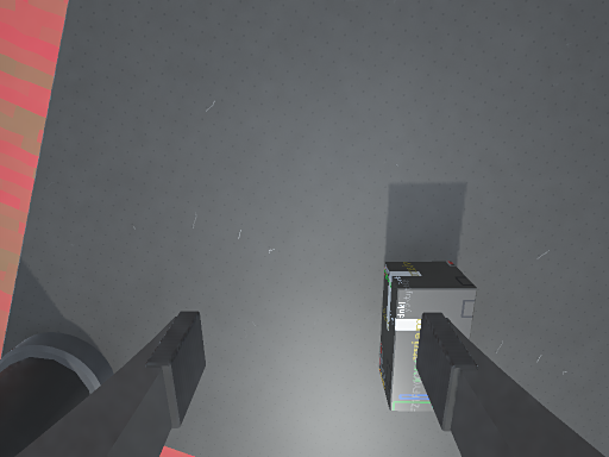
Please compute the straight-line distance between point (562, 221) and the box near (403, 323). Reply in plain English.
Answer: Around 5 inches, point to point.
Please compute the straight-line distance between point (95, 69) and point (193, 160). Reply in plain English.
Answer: Around 3 inches, point to point.
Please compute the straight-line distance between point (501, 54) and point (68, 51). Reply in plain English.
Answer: Around 11 inches, point to point.
